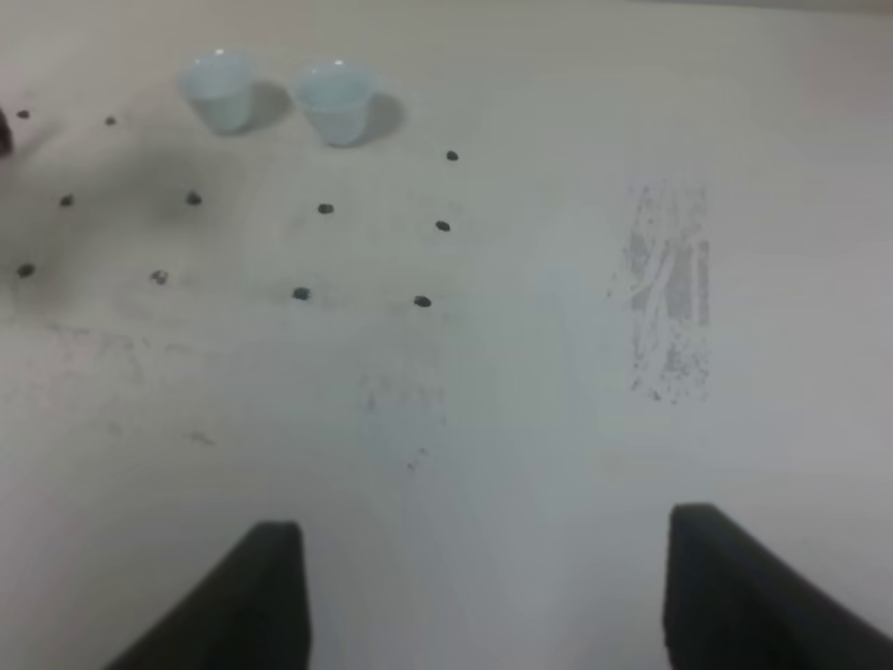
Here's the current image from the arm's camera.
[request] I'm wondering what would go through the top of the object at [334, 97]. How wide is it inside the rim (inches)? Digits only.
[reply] 1.8
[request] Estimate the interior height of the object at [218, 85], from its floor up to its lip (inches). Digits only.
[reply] 1.4
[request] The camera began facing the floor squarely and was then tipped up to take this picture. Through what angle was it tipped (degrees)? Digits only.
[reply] 40
